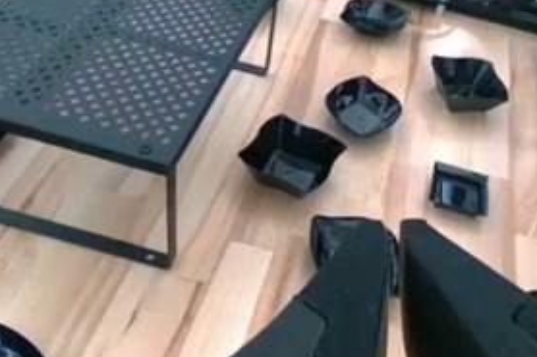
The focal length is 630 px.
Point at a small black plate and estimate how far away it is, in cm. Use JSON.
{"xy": [362, 103], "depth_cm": 71.5}
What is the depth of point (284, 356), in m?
0.06
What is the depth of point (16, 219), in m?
0.54
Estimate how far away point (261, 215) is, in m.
0.60
